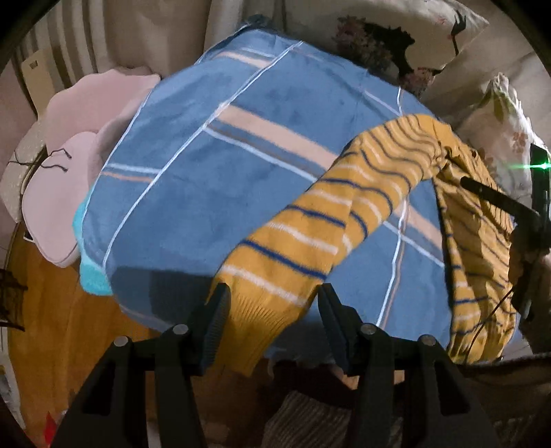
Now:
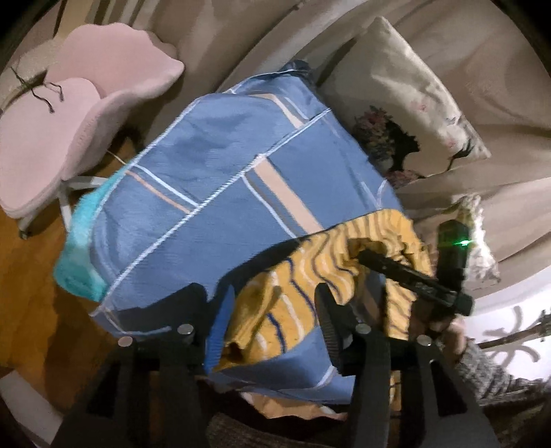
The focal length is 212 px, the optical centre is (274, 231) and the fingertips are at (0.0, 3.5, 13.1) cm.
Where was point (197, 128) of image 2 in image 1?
[154, 111]
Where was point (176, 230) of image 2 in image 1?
[143, 199]
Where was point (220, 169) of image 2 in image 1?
[179, 133]
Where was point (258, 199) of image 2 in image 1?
[230, 142]
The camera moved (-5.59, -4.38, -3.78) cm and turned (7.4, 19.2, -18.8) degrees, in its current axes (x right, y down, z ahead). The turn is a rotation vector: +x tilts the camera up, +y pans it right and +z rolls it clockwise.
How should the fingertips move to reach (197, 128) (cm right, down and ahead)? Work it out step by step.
In image 1: (154, 111)
Lens distortion: too large to triangulate
Depth by eye ≈ 17.6 cm
Right of the camera ≈ -7.4 cm
Down from the camera ≈ -10.0 cm
Offset = (right, down, depth) − fingertips = (-7.4, -10.0, 17.6) − (0.0, 3.5, 13.1) = (-7.4, -13.5, 4.5) cm
If I closed now, would that point be between the fingertips? no
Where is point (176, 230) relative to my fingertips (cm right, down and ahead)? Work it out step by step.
In image 1: (143, 199)
Lens distortion: too large to triangulate
Depth by eye ≈ 13.9 cm
Right of the camera ≈ -6.9 cm
Down from the camera ≈ -0.1 cm
Offset = (right, down, depth) − fingertips = (-6.9, -0.1, 13.9) − (0.0, 3.5, 13.1) = (-6.9, -3.6, 0.8) cm
If I closed now, would that point be between the fingertips? no
